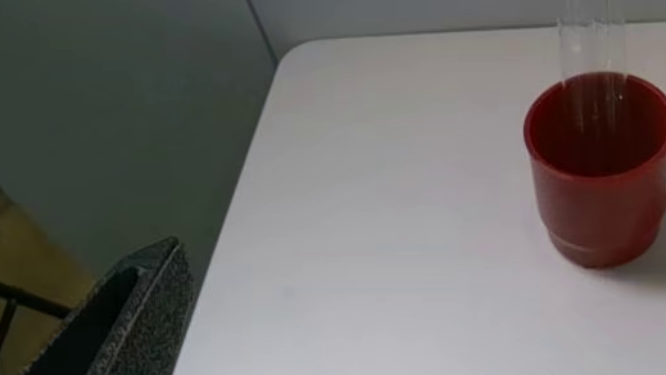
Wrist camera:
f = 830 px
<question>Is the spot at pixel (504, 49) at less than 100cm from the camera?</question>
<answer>yes</answer>
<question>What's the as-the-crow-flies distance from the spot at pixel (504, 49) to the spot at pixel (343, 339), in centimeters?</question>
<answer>26.9cm</answer>
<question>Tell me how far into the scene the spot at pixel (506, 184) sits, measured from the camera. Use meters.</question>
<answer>0.556m</answer>
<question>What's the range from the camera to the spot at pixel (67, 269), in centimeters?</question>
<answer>179.0cm</answer>
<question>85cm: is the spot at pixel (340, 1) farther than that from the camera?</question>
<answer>no</answer>
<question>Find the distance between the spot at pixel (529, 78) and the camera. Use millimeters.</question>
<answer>612mm</answer>
